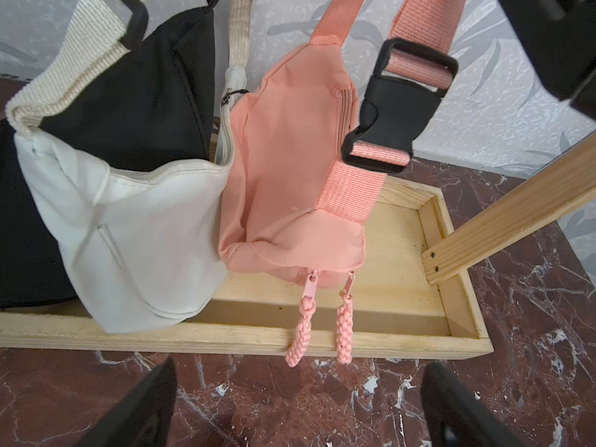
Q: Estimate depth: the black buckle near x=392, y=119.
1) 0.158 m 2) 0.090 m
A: 1)
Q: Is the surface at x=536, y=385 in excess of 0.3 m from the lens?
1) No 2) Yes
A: 2)
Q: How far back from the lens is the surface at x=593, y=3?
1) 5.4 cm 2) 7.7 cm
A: 2)
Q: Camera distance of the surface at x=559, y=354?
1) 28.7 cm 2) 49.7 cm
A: 2)
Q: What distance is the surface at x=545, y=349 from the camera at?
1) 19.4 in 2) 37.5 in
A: 1)
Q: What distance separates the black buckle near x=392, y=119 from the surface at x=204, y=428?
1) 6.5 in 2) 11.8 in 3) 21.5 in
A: 2)
